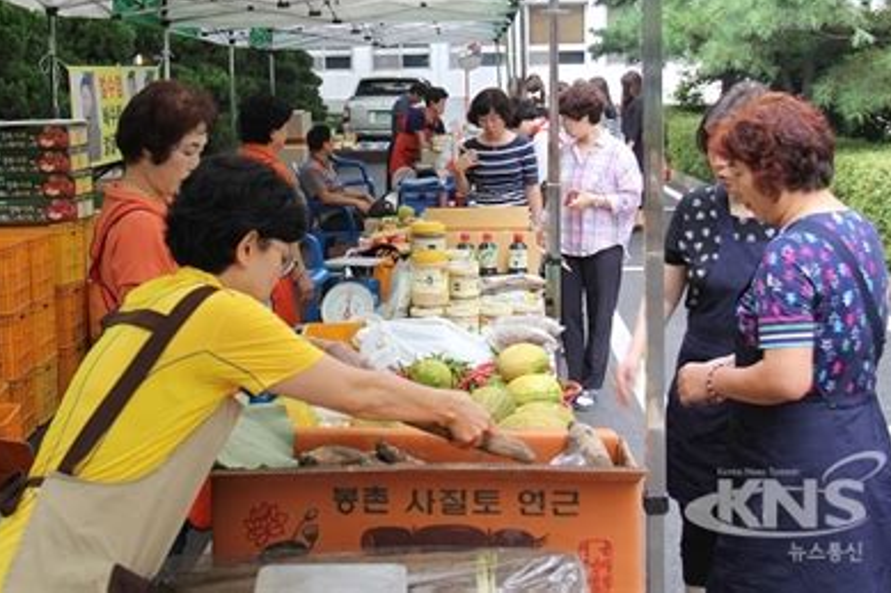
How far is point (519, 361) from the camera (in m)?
3.436
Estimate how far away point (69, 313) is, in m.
6.650
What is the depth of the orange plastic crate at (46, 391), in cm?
623.2
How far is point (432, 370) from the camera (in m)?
3.398
